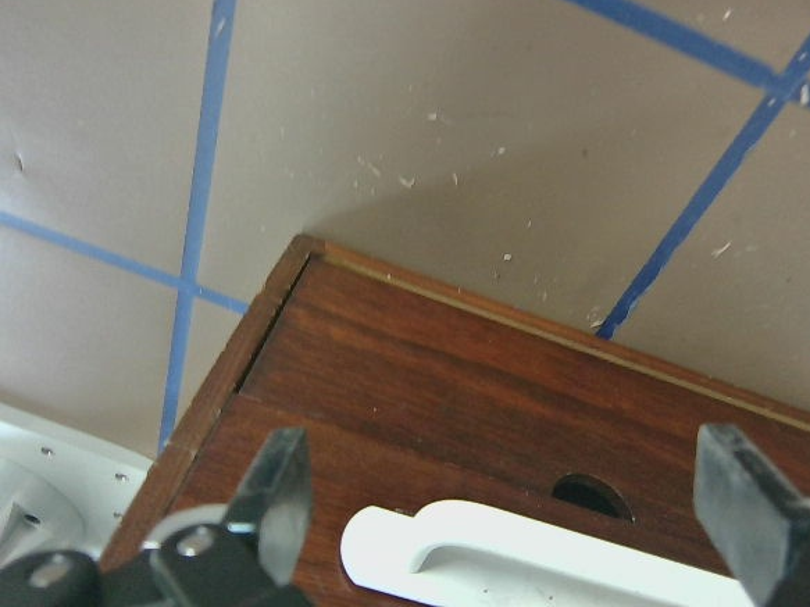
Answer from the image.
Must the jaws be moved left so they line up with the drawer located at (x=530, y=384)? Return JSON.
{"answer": false}
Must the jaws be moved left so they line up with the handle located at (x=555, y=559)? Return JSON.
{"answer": false}
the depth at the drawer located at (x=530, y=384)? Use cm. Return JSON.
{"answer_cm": 32.7}
